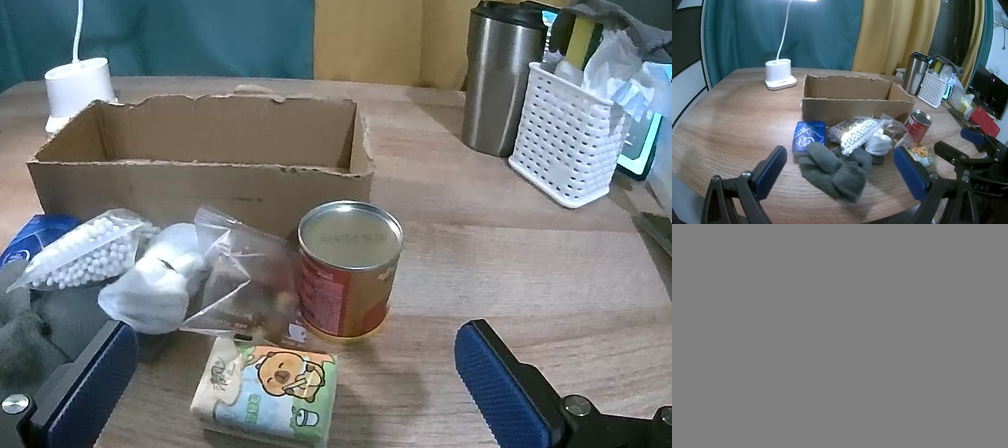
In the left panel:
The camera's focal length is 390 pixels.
Q: Tell me if the red can at (350, 279) would slide into a 1 inch opening without touching the sides.
A: No.
Q: Which of the red can at (350, 279) and the white basket at (570, 130) is at the greater distance from the camera?
A: The white basket is the more distant one.
Q: Which has the larger depth value, the cartoon tissue pack at (267, 390) or the open cardboard box at (200, 175)?
A: It's the open cardboard box.
